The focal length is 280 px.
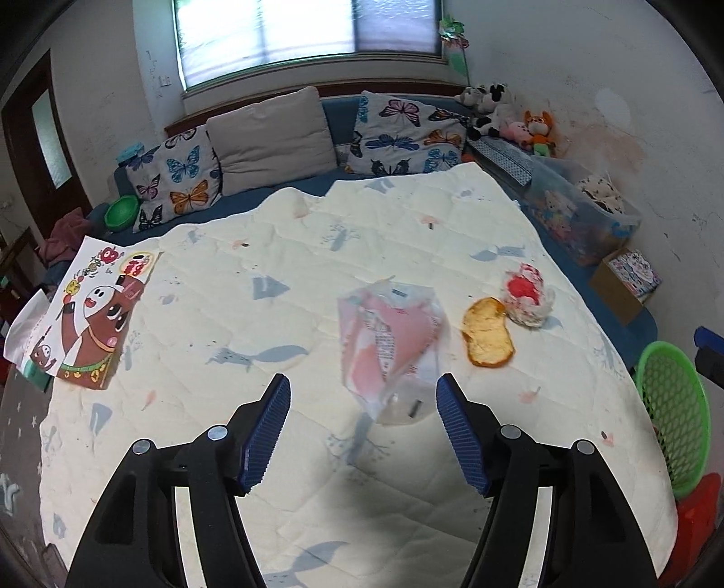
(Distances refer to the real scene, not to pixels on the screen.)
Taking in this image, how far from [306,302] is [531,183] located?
112.8 cm

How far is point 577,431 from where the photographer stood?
177 mm

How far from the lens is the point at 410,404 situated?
0.215 metres

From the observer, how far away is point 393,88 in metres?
1.343

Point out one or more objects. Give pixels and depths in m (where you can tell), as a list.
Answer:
- bread slice (489, 333): 0.240 m
- cartoon paper bag (91, 312)
- plain beige cushion (272, 136): 1.112 m
- crumpled red-and-white wrapper (527, 294): 0.226 m
- cream quilt (272, 253): 0.347 m

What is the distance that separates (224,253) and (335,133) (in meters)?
1.213

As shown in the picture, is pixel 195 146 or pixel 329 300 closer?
pixel 329 300

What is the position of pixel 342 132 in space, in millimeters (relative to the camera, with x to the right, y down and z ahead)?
(-94, -912, 1240)

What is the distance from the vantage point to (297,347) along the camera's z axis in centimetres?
25.6

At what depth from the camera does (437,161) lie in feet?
3.835

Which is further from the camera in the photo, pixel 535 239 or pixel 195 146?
pixel 195 146

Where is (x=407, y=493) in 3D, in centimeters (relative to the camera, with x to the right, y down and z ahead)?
(3.4, 13.5, 16.8)

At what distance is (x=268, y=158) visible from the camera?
1.169m

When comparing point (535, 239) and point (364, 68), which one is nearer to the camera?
point (535, 239)

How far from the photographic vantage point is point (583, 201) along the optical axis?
631 mm

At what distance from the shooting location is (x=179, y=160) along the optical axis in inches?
41.77

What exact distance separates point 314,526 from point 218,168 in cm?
153.5

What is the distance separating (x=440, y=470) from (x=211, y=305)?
0.961 ft
